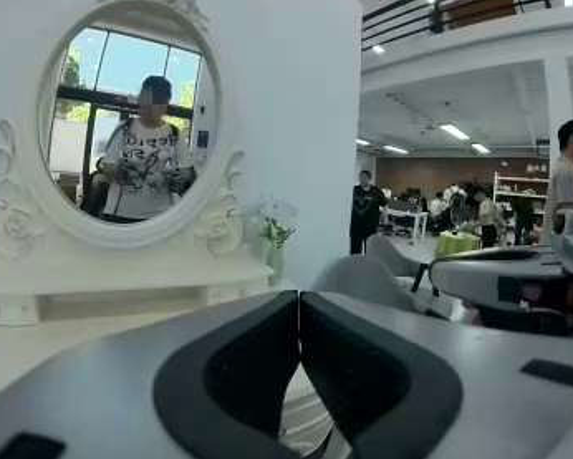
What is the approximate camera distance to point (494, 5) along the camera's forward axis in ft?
5.045

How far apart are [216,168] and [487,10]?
10.686ft

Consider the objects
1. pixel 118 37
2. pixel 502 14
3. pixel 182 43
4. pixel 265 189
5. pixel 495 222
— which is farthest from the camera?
pixel 495 222

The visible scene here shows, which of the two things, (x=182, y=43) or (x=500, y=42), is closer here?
(x=182, y=43)

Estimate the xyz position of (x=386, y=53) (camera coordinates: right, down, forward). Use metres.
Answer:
(1.305, -2.220, 2.553)

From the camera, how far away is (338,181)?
1.055 meters

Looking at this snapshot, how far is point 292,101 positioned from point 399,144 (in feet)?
13.487

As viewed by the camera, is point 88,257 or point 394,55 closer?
point 88,257

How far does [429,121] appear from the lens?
358.0 cm

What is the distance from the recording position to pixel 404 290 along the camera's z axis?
1.115 metres

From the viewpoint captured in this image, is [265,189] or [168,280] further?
[265,189]

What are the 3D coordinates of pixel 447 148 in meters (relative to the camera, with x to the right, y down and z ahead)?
(3.307, -1.530, 4.333)

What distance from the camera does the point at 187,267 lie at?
66.7 centimetres

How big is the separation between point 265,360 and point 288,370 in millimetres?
25

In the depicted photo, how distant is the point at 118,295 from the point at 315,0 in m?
1.237

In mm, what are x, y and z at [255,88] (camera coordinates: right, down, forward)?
(-102, -435, 697)

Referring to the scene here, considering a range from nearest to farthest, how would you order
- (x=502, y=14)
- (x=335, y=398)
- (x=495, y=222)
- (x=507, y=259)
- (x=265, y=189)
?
(x=335, y=398) → (x=507, y=259) → (x=265, y=189) → (x=502, y=14) → (x=495, y=222)

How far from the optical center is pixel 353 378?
83 mm

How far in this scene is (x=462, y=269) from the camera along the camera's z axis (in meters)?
0.170

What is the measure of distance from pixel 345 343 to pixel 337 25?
48.12 inches

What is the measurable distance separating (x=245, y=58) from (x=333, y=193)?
63.5cm

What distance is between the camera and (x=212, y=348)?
72 millimetres

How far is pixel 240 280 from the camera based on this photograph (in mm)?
658
